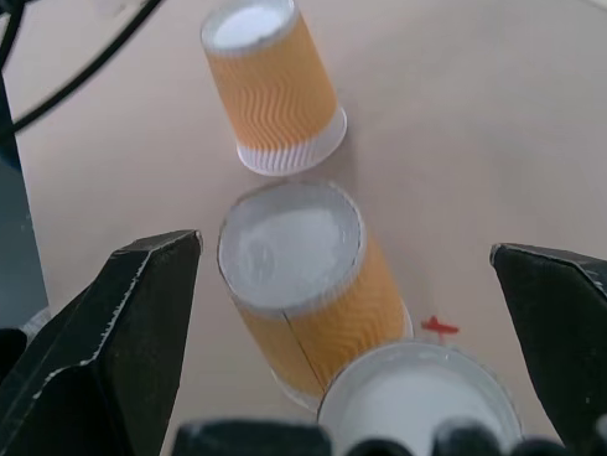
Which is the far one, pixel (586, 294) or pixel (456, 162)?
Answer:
Pixel (456, 162)
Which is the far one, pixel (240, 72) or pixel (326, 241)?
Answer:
Pixel (240, 72)
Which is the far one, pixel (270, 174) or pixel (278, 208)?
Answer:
Pixel (270, 174)
